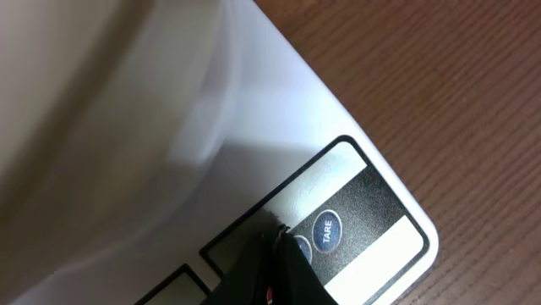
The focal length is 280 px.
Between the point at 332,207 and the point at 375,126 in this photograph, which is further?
the point at 375,126

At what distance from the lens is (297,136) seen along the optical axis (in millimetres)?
100

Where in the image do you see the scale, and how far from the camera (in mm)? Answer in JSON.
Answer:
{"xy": [279, 127], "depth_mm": 100}

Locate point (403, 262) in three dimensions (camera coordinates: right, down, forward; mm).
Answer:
(49, 41, 102)

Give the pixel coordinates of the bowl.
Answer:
[102, 85]

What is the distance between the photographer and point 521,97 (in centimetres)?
12.8

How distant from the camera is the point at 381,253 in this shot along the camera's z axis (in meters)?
0.10

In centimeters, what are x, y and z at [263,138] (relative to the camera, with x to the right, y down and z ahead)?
(-0.3, -0.5, 9.9)

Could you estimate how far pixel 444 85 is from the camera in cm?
12.7

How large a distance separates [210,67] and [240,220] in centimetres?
5.7

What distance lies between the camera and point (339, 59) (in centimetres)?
12.7

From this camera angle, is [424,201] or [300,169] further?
[424,201]

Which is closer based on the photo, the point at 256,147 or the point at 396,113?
the point at 256,147

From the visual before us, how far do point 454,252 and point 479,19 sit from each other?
0.11 m

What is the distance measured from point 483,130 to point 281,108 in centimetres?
9.7

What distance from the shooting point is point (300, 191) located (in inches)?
3.88

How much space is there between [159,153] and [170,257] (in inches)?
1.42

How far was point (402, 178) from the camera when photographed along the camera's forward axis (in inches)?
4.76

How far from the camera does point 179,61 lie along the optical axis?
103 millimetres
